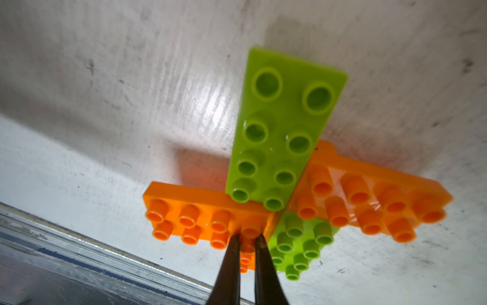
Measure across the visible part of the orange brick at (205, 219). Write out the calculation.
Physical size ≈ 6.0 cm
Opposite edges: (143, 195), (254, 239)
Apparent size = sqrt((254 - 143)^2 + (239 - 195)^2) = 119 px
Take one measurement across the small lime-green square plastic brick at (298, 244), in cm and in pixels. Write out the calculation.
Physical size ≈ 2.9 cm
Opposite edges: (274, 232), (319, 256)
Apparent size = sqrt((319 - 274)^2 + (256 - 232)^2) = 51 px
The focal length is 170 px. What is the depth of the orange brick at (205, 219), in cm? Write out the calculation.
Distance = focal length * physical size / apparent size = 170 * 6.0 / 119 = 8.6 cm
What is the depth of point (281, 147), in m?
0.065
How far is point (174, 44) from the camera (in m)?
0.072
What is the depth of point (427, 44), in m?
0.065
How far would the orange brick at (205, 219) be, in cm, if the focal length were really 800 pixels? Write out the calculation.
Distance = focal length * physical size / apparent size = 800 * 6.0 / 119 = 40.3 cm
